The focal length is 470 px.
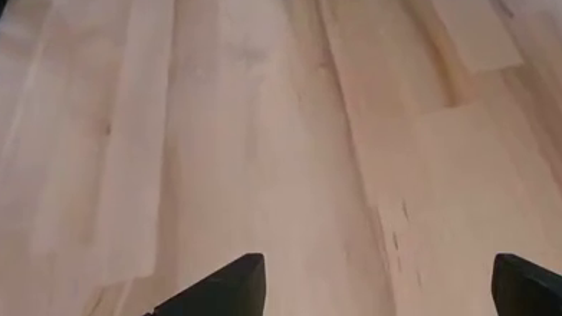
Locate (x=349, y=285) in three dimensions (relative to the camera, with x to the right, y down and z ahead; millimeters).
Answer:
(39, 72, 257)

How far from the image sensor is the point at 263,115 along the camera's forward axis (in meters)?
0.356

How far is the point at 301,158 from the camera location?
32.2 cm

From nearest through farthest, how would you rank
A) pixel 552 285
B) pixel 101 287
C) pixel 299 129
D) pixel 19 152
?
pixel 552 285 < pixel 101 287 < pixel 299 129 < pixel 19 152

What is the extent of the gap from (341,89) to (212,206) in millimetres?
129

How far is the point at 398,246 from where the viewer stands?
0.864 feet

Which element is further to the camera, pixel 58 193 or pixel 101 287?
pixel 58 193

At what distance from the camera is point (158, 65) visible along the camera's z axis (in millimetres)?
427

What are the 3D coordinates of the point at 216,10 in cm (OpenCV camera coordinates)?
(-5.8, -13.7, 45.7)

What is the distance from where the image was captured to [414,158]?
0.976 feet

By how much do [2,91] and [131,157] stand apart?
17.9cm

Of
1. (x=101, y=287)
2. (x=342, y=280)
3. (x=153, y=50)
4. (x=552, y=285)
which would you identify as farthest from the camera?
(x=153, y=50)

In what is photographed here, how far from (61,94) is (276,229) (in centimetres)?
25.5

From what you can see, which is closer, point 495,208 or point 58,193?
point 495,208

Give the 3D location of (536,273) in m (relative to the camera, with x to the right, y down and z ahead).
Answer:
(0.051, 0.023, 0.085)

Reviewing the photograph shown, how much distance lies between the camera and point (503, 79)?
0.319 metres

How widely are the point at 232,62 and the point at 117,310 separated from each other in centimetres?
21.5

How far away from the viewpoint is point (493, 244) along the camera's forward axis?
24.8cm

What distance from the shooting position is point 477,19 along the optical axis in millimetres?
363

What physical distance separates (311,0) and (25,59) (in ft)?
0.916

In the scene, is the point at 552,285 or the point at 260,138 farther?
the point at 260,138

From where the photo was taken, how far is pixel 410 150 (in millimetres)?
302

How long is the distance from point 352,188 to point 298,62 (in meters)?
0.134
